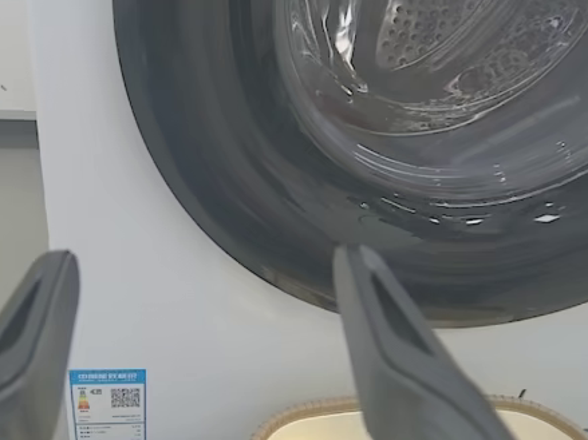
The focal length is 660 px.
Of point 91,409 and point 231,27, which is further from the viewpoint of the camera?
point 91,409

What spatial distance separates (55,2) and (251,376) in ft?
1.176

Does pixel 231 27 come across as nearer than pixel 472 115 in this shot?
Yes

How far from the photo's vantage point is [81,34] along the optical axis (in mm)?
386

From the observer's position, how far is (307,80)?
1.550 feet

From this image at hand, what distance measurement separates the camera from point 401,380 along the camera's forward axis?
0.275 feet

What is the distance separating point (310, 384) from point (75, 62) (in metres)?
0.357

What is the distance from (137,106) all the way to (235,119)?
0.068 meters

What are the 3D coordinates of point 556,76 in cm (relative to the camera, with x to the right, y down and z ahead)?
(20.0, -11.0, 53.4)

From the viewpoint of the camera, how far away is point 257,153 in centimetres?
44.6

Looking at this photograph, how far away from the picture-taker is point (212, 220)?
452 millimetres

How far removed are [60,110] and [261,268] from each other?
0.590 feet

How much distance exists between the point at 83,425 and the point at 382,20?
1.411 feet

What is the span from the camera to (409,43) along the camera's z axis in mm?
497

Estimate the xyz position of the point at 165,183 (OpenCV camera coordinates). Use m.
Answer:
(-0.092, -0.025, 0.460)

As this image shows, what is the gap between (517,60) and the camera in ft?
1.720

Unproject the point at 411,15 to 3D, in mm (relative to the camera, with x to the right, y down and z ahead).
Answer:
(84, -148, 486)

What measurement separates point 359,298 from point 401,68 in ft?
1.416

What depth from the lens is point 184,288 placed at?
516 millimetres

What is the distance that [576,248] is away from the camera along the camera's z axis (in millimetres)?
511

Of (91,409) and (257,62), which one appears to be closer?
(257,62)
